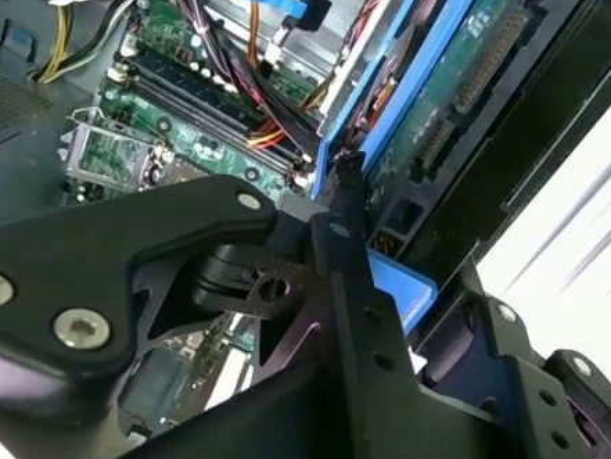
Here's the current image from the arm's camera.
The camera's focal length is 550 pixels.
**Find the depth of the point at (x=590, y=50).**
0.104m, roughly.

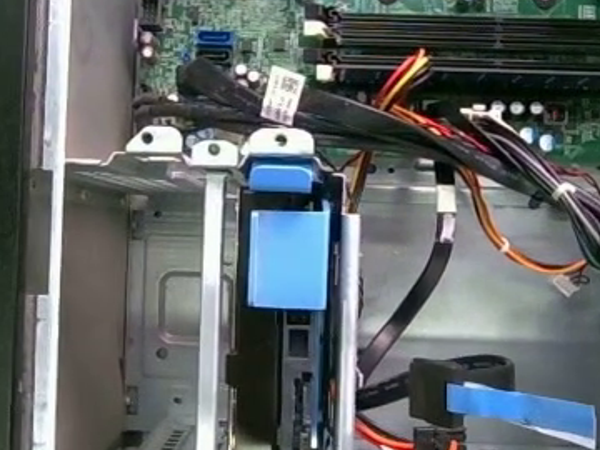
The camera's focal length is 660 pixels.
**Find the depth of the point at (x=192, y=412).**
0.327m, roughly.

